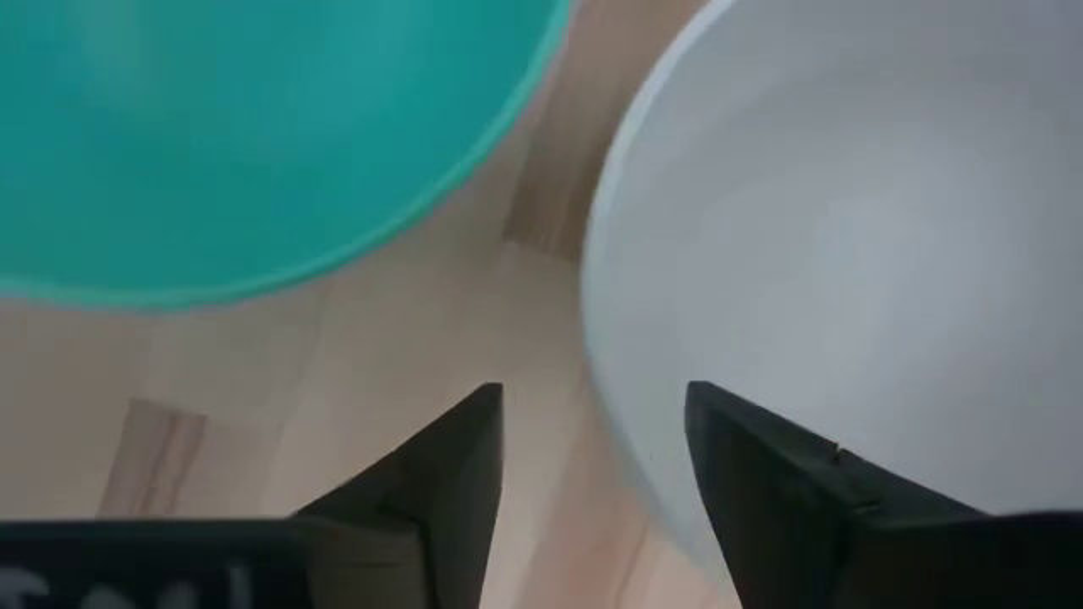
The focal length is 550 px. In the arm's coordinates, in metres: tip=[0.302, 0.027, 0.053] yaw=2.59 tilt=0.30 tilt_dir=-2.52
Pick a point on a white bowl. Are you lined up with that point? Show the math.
White bowl: at (833, 268)
Where the gripper would land: (551, 347)
Gap right in the picture ~ 0.097 m
Gap up in the picture ~ 0.025 m
Picture right, in the arm's axes = (cos(yaw), sin(yaw)) = (cos(2.59), sin(2.59)) = (-0.852, 0.524)
Picture up, in the arm's axes = (-sin(yaw), cos(yaw)) = (-0.524, -0.852)
Move = gap right * picture right + gap up * picture up = 0.097 * (-0.852, 0.524) + 0.025 * (-0.524, -0.852) = (-0.096, 0.030) m
Goal = tip + move = (0.302, 0.027) + (-0.096, 0.030) = (0.206, 0.057) m
Distance to move = sqrt((-0.096)**2 + 0.030**2) = 0.101 m
Lined up (within 0.02 m)? 0.101 >= 0.02, so no
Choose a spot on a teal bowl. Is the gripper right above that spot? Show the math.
Teal bowl: at (239, 134)
Where the gripper would land: (551, 347)
Gap right in the picture ~ -0.089 m
Gap up in the picture ~ 0.063 m
Picture right, in the arm's axes = (cos(yaw), sin(yaw)) = (cos(2.59), sin(2.59)) = (-0.852, 0.524)
Picture up, in the arm's axes = (-sin(yaw), cos(yaw)) = (-0.524, -0.852)
Move = gap right * picture right + gap up * picture up = -0.089 * (-0.852, 0.524) + 0.063 * (-0.524, -0.852) = (0.043, -0.100) m
Goal = tip + move = (0.302, 0.027) + (0.043, -0.100) = (0.345, -0.073) m
Distance to move = sqrt(0.043**2 + (-0.100)**2) = 0.109 m
Lined up (within 0.02 m)? 0.109 >= 0.02, so no
